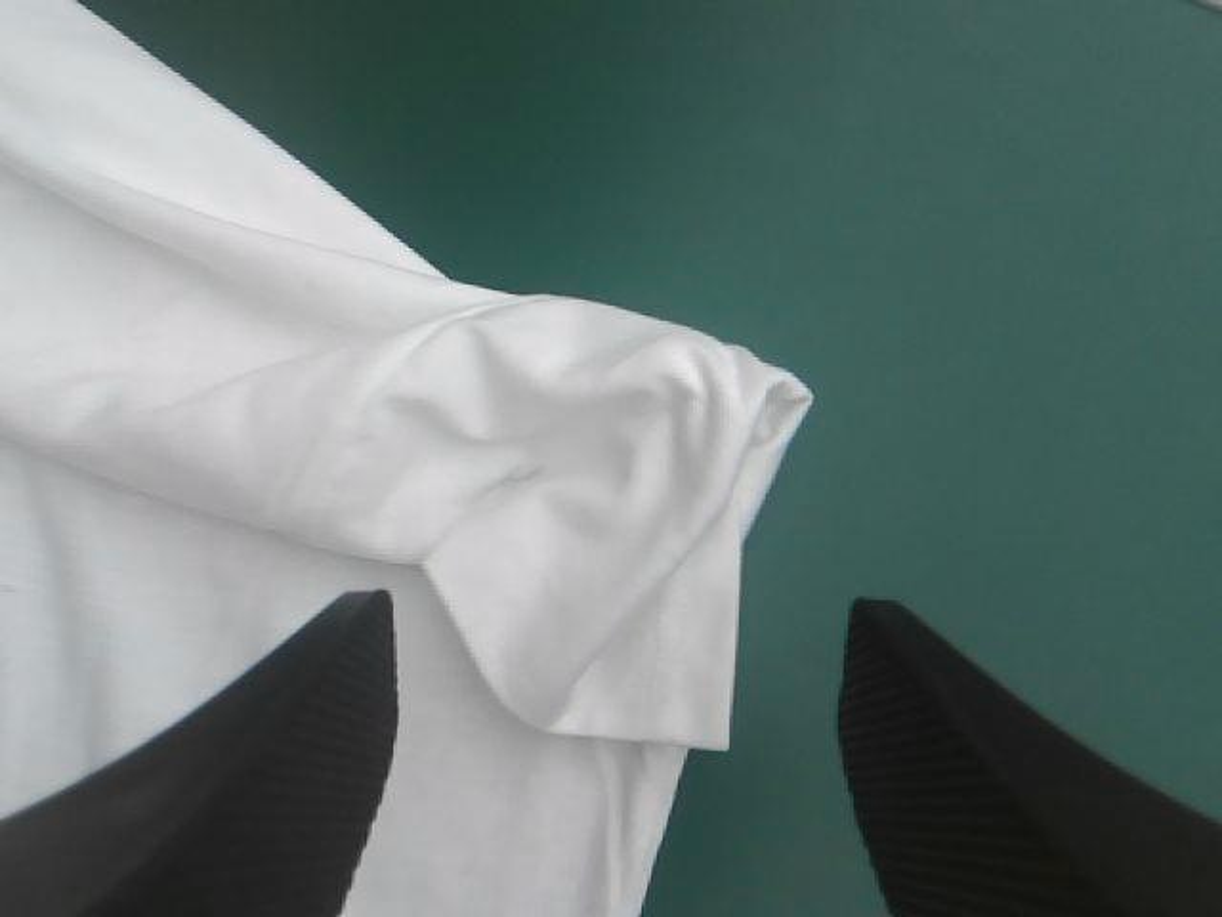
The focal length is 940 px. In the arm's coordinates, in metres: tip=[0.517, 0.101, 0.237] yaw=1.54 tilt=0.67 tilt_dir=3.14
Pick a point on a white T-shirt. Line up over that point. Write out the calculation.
White T-shirt: pixel (264, 419)
Spot straight below the gripper: (619, 691)
Error right in the picture ≈ -0.104 m
Error up in the picture ≈ 0.074 m
Picture right, in the arm's axes = (cos(yaw), sin(yaw)) = (cos(1.54), sin(1.54)) = (0.031, 1.000)
Picture up, in the arm's axes = (-sin(yaw), cos(yaw)) = (-1.000, 0.031)
Move = error right × picture right + error up × picture up = -0.104 × (0.031, 1.000) + 0.074 × (-1.000, 0.031) = (-0.077, -0.102) m
New position = tip + move = (0.517, 0.101) + (-0.077, -0.102) = (0.440, -0.001) m
Distance to move = √((-0.077)² + (-0.102)²) = 0.128 m
Lined up already (within 0.02 m)? 0.128 ≥ 0.02, so no
